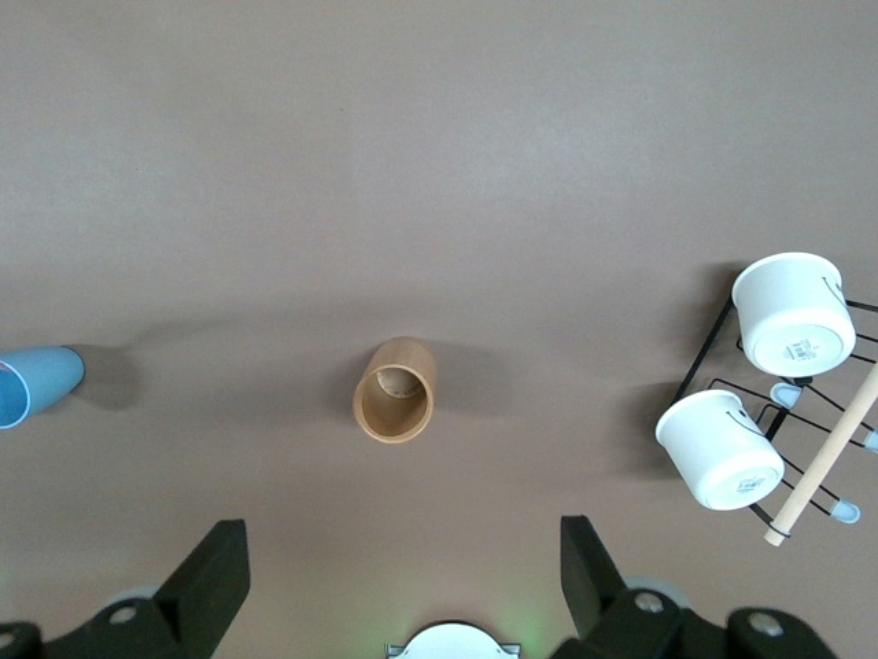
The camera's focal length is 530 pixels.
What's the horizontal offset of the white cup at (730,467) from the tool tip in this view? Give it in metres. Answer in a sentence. The lateral move that lines the hand up with the white cup at (730,467) is 0.277 metres right.
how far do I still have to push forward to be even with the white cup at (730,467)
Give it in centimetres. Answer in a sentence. Only counting the approach direction, the white cup at (730,467) is forward of the fingertip plane by 30.5 centimetres.
